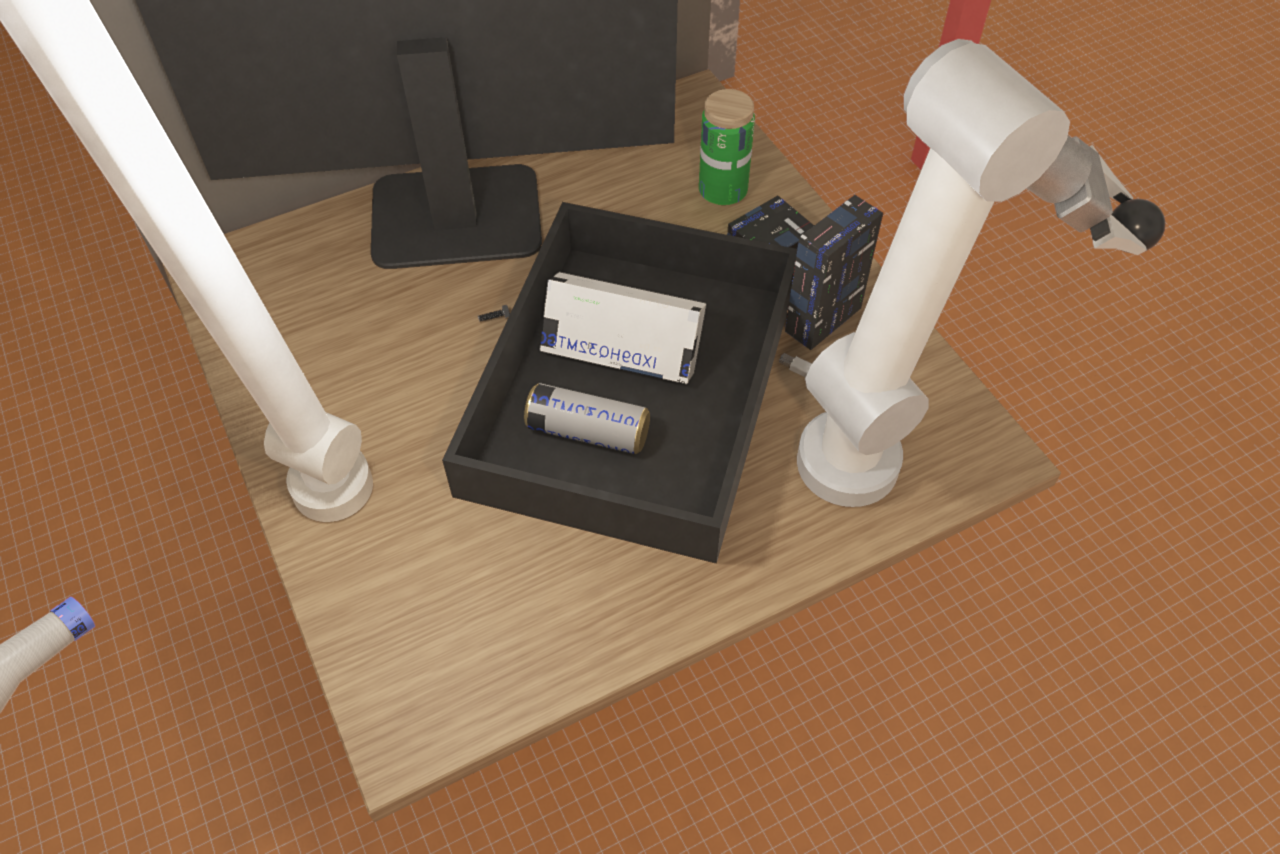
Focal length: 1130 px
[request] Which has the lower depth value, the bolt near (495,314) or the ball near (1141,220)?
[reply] The ball.
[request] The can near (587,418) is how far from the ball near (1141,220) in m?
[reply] 0.61 metres.
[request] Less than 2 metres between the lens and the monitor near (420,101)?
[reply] Yes.
